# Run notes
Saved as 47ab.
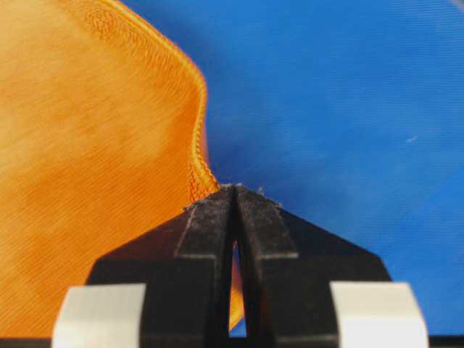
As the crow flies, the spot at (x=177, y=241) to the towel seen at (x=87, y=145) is 14.1 cm.
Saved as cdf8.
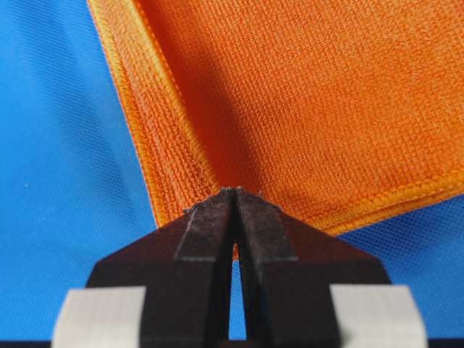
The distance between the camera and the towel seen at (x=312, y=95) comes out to 17.9 cm.
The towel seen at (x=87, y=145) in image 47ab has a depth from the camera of 22.4 cm.
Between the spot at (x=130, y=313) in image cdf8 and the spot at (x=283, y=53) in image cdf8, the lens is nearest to the spot at (x=130, y=313) in image cdf8.
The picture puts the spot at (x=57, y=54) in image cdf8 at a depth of 22.0 cm.
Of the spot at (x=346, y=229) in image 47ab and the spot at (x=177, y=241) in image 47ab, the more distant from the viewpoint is the spot at (x=346, y=229) in image 47ab.
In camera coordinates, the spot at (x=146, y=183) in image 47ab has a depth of 21.6 cm.
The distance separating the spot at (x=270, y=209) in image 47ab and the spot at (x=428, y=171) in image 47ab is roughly 13.2 cm.
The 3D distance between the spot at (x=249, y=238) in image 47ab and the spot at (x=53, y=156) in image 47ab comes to 14.7 cm.
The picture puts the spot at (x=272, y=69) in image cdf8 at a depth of 18.4 cm.
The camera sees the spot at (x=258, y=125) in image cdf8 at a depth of 18.4 cm.
